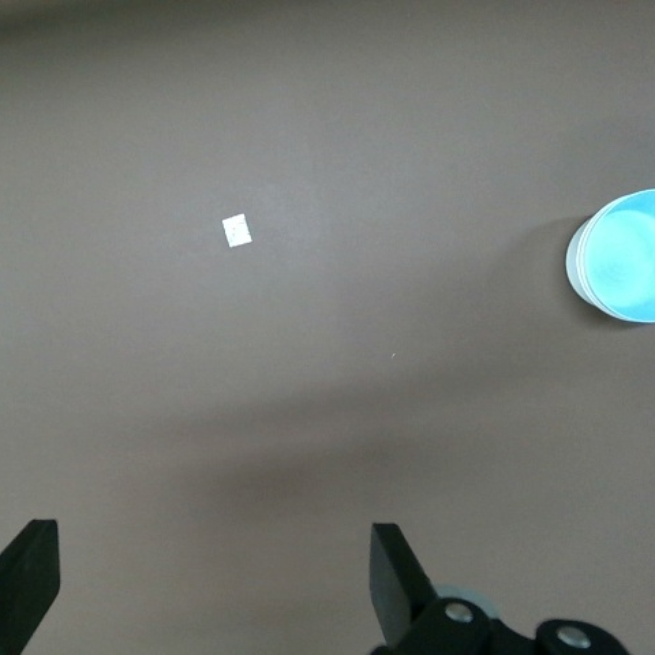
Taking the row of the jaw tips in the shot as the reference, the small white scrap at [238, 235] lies above it.
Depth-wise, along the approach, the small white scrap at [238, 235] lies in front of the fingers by 16 in.
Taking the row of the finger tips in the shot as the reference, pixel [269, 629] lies below it.
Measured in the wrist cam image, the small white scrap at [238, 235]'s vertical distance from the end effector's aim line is 5 in up.
